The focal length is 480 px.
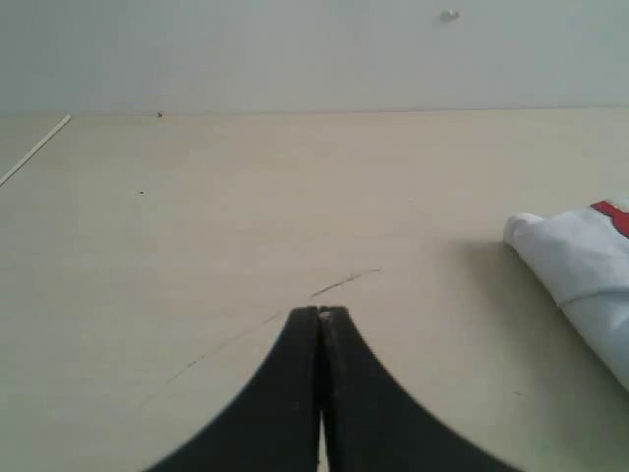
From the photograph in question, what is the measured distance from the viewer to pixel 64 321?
14.18 inches

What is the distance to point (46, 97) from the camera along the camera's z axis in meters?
0.65

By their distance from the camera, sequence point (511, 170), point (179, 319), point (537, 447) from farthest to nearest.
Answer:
point (511, 170) > point (179, 319) > point (537, 447)

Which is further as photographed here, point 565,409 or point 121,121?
point 121,121

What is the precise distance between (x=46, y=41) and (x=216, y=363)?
0.49 meters

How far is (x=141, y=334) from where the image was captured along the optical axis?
1.138ft

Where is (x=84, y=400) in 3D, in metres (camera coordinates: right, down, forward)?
(-0.142, 0.116, 0.304)

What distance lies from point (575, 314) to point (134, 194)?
0.41m

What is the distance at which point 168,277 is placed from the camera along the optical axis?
396 millimetres

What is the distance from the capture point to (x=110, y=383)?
0.32 m

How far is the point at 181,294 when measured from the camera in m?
0.38

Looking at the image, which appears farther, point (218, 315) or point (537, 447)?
point (218, 315)

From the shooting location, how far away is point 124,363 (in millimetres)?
327

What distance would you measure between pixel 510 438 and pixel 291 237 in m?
0.23

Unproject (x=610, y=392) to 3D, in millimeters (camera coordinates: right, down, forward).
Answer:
(181, 108, 297)

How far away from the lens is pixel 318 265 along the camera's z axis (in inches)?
15.90

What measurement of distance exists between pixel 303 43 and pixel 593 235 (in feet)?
1.37

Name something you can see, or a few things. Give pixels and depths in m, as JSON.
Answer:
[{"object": "thin dark scratch", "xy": [328, 287], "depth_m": 0.381}, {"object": "white T-shirt", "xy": [580, 276], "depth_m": 0.310}]
